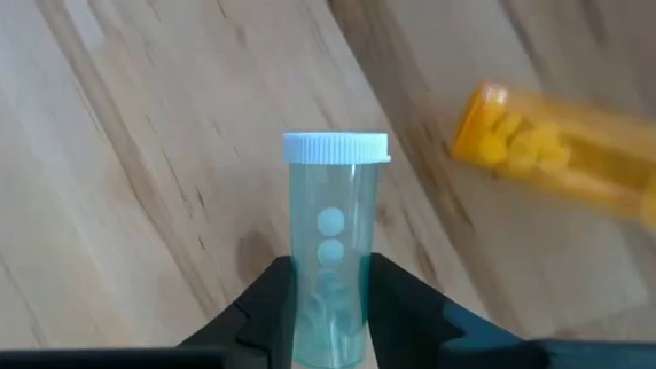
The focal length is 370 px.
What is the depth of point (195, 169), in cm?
13.7
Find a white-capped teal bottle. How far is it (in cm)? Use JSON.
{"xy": [333, 159], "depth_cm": 8.7}
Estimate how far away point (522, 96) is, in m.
0.106
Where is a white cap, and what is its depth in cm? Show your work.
Pixel: (313, 148)
Edges: (283, 148), (387, 148)
Span in the image = 387 - 283 = 104 px
True span ≈ 2.6 cm
Depth = focal length · true span / span in the image = 370 · 2.6 / 104 = 9.2 cm
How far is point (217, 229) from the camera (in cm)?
13.7
